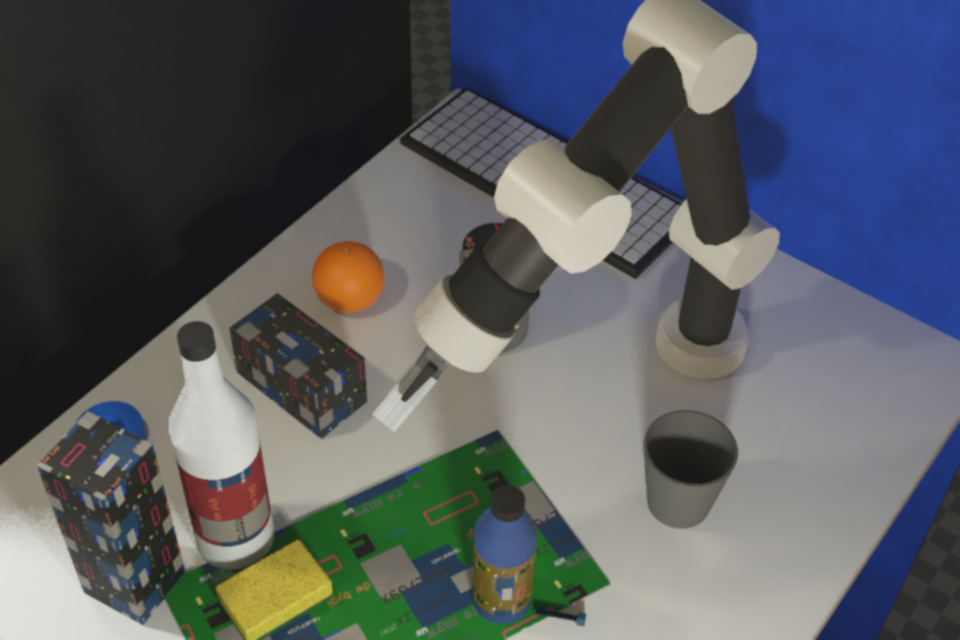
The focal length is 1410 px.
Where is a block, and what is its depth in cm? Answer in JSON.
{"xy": [393, 402], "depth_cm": 119.4}
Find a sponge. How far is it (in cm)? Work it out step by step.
Pixel: (274, 591)
Opposite edges: (230, 617), (318, 566)
Size in pixels = √((318 - 230)² + (617 - 566)²) = 102 px
Physical size ≈ 9.3 cm
Depth = focal length × physical size / size in pixels = 1410 × 9.3 / 102 = 128.6 cm
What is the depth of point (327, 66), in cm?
173.9
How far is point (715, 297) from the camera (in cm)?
145.1
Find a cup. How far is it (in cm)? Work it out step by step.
Pixel: (686, 460)
Opposite edges: (690, 410), (690, 527)
Size in pixels = 527 - 410 = 117 px
Physical size ≈ 11.5 cm
Depth = focal length × physical size / size in pixels = 1410 × 11.5 / 117 = 138.6 cm
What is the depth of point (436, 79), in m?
3.242
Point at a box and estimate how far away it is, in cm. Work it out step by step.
Pixel: (113, 516)
Opposite edges: (63, 537), (166, 499)
Size in pixels = √((166 - 63)² + (537 - 499)²) = 110 px
Physical size ≈ 9.8 cm
Depth = focal length × physical size / size in pixels = 1410 × 9.8 / 110 = 125.6 cm
